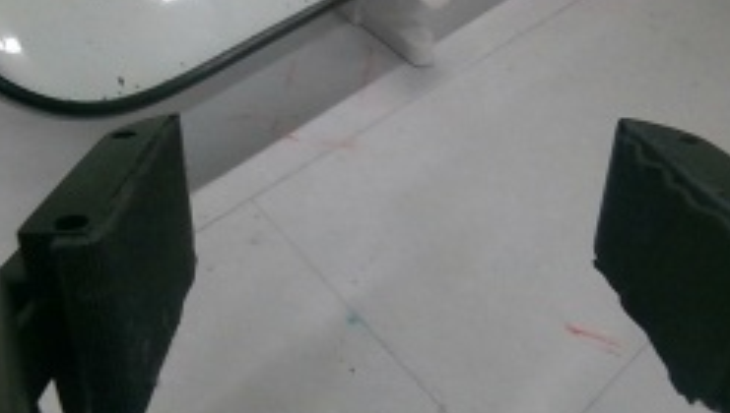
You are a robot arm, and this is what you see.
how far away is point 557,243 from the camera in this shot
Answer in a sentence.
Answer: The range from the camera to point 557,243 is 7 inches.
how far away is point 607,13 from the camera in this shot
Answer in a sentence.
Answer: The range from the camera to point 607,13 is 9 inches.
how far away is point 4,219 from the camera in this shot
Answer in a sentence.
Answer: The range from the camera to point 4,219 is 6 inches.
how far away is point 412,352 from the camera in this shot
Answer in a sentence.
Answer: The range from the camera to point 412,352 is 6 inches.
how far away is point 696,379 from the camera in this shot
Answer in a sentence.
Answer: The range from the camera to point 696,379 is 3 inches.
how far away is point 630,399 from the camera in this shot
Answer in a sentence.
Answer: The range from the camera to point 630,399 is 6 inches.
